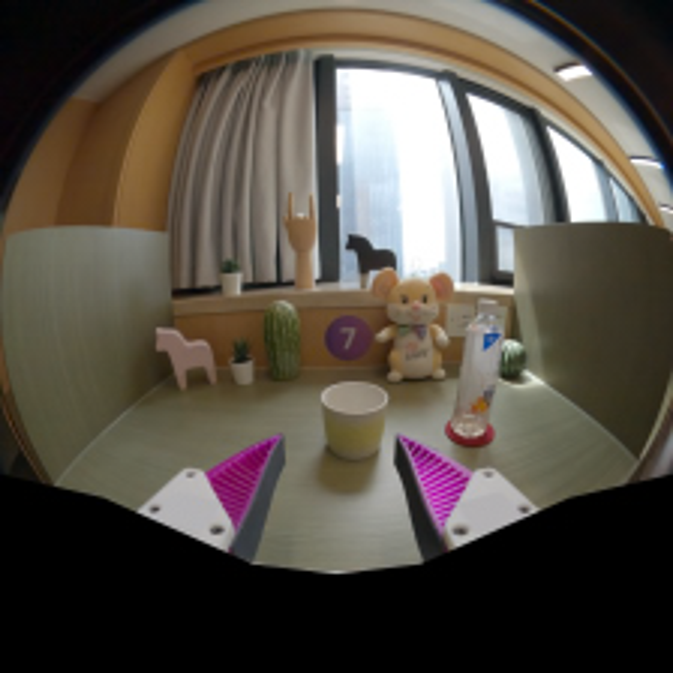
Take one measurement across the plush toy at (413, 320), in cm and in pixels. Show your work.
Actual size ≈ 22.4 cm
Edges: (413, 277), (413, 377)
Size in pixels = 377 − 277 = 100 px
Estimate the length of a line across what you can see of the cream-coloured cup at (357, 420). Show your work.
Actual size ≈ 7.5 cm
Edges: (325, 420), (383, 420)
Size in pixels = 383 − 325 = 58 px
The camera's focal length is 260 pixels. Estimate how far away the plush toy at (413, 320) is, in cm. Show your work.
Depth = focal length × actual size / size in pixels = 260 × 22.4 / 100 = 58.2 cm
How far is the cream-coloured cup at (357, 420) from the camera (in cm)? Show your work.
Depth = focal length × actual size / size in pixels = 260 × 7.5 / 58 = 33.6 cm
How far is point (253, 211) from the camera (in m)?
0.854
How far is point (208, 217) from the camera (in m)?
0.802
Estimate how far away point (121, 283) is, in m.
0.424
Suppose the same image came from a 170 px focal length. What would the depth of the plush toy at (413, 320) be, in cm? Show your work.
Depth = focal length × actual size / size in pixels = 170 × 22.4 / 100 = 38.1 cm
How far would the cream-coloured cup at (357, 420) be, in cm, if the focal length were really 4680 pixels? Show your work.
Depth = focal length × actual size / size in pixels = 4680 × 7.5 / 58 = 605.2 cm
